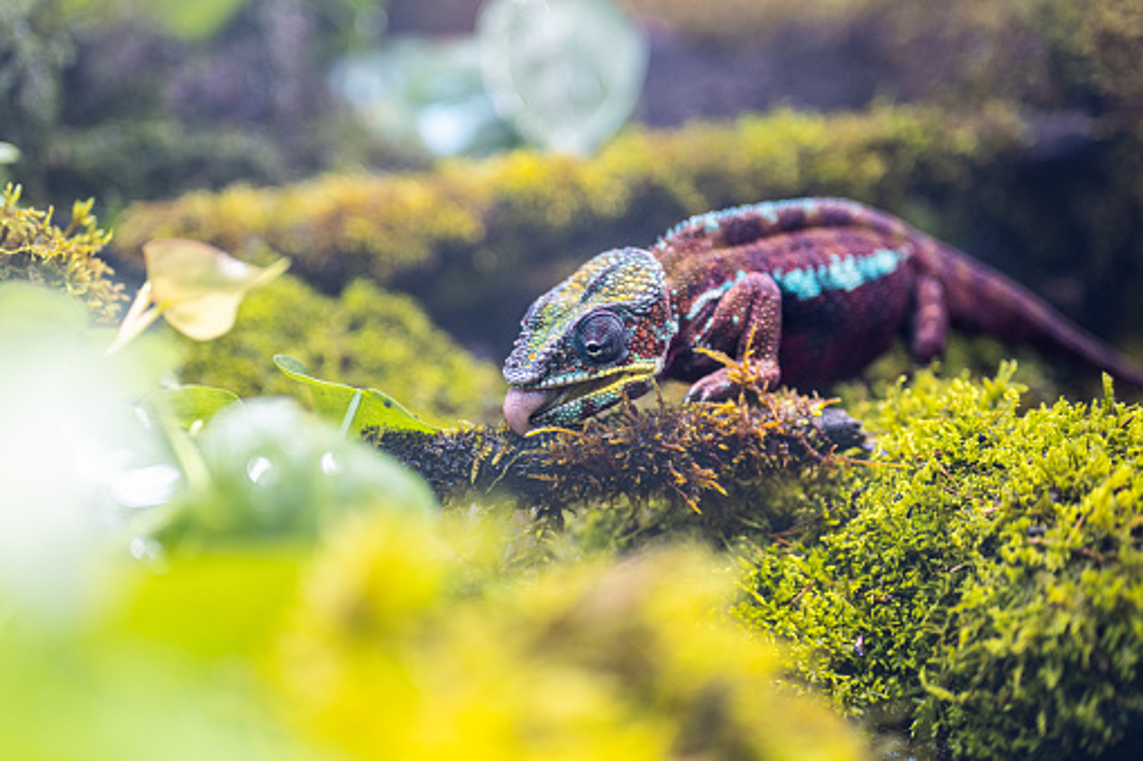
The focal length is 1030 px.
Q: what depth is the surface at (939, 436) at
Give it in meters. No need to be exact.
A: about 0.32 m
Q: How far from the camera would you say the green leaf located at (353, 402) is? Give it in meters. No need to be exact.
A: about 0.30 m
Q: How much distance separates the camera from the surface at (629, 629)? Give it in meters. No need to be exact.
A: about 0.19 m
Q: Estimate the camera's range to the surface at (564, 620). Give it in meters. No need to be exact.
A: about 0.19 m
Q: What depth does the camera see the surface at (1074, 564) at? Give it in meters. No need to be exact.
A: about 0.26 m
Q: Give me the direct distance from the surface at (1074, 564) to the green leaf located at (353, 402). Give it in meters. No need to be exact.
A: about 0.20 m
